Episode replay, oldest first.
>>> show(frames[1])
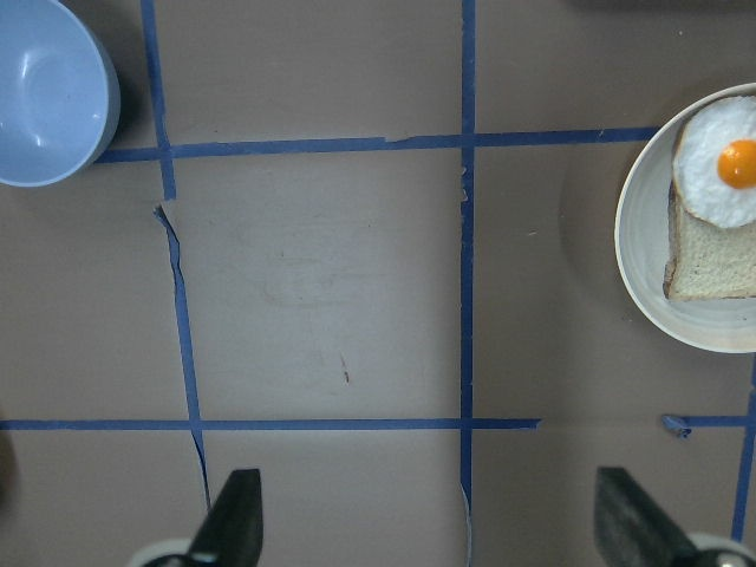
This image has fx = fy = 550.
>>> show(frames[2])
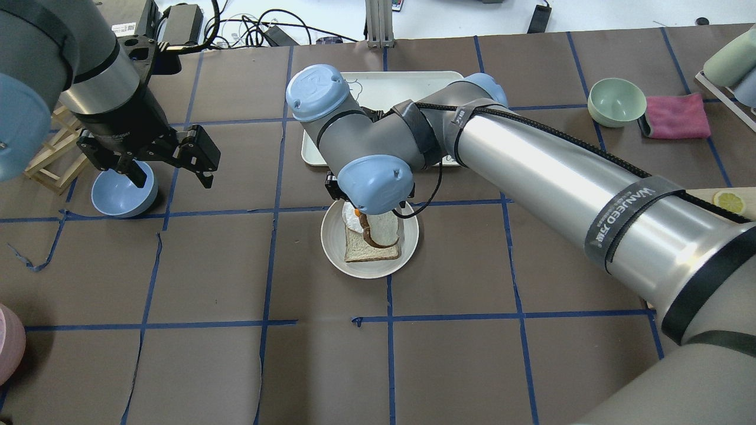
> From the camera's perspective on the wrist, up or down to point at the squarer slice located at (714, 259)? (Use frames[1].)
up
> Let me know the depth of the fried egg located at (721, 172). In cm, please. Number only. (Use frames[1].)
39.3
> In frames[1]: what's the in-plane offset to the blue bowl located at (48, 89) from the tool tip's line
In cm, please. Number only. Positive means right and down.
-27.7, -18.4
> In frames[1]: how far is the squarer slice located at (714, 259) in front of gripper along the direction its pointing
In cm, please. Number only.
26.4
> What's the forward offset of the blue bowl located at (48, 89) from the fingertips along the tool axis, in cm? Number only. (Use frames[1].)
29.4
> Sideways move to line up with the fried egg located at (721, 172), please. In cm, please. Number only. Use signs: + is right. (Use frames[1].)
+23.2
